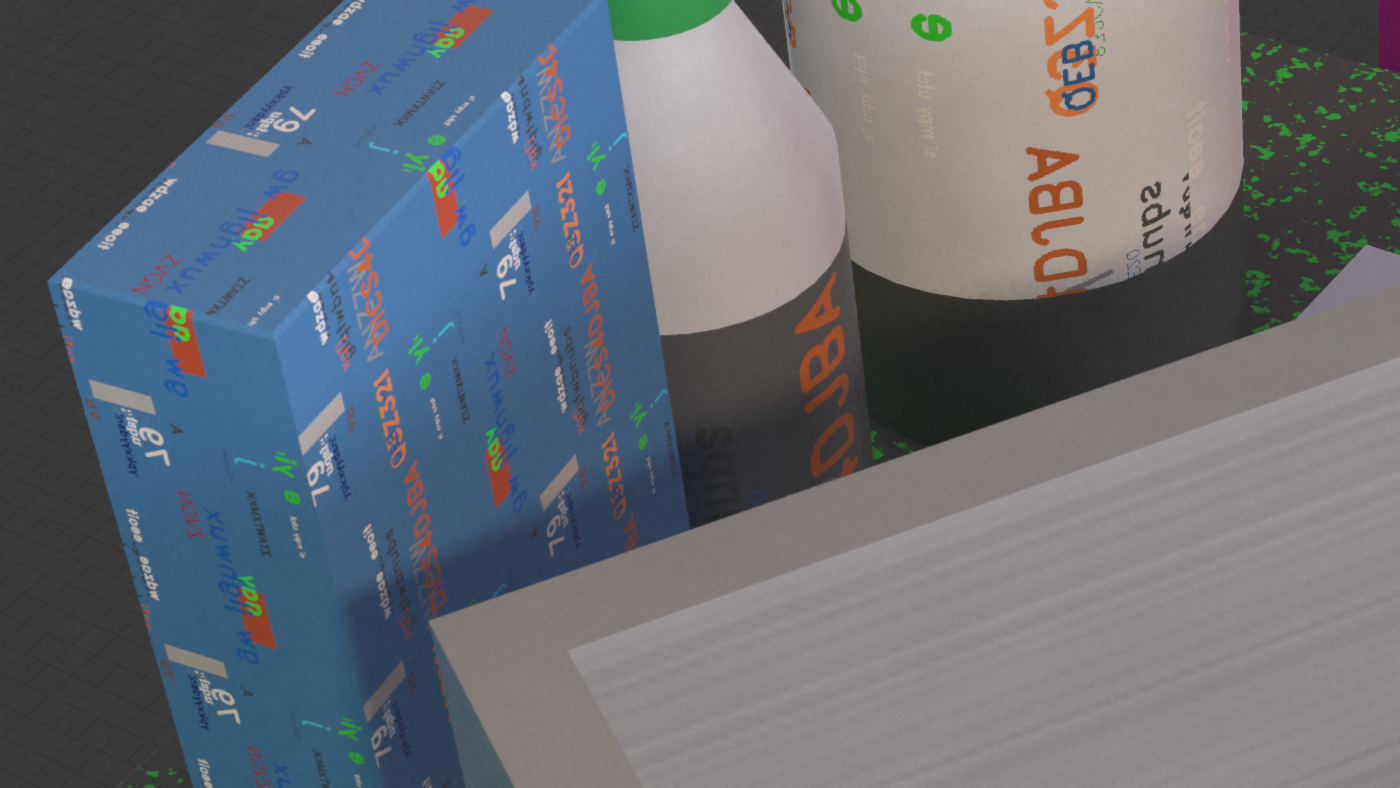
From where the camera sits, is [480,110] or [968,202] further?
[968,202]

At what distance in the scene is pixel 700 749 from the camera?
44.4 centimetres

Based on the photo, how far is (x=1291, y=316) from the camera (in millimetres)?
735

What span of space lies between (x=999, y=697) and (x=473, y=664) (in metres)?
0.074

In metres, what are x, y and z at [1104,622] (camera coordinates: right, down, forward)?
(0.052, 0.029, 0.458)

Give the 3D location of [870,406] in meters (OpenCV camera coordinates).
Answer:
(0.035, 0.003, 0.723)

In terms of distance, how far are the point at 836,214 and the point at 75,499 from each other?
5.507 feet

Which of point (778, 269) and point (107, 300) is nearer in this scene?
point (107, 300)

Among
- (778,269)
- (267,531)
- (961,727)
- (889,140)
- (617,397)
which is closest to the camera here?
(961,727)

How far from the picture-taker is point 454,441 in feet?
1.700

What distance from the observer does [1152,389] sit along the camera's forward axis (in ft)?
1.483

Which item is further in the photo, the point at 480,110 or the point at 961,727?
the point at 480,110

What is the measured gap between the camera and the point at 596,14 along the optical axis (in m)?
0.527

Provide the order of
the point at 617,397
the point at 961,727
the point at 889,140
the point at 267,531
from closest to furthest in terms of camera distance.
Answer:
1. the point at 961,727
2. the point at 267,531
3. the point at 617,397
4. the point at 889,140

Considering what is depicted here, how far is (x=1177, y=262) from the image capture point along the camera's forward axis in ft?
2.267

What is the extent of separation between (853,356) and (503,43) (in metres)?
0.130

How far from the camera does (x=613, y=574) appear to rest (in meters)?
0.436

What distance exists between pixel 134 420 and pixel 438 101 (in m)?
0.063

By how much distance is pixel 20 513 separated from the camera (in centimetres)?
222.8

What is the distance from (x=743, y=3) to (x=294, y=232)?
2124 mm

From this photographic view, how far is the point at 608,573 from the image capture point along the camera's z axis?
0.437 meters

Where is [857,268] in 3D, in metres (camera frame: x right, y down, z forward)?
(0.031, -0.025, 0.701)

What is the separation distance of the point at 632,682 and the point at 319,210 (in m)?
0.095
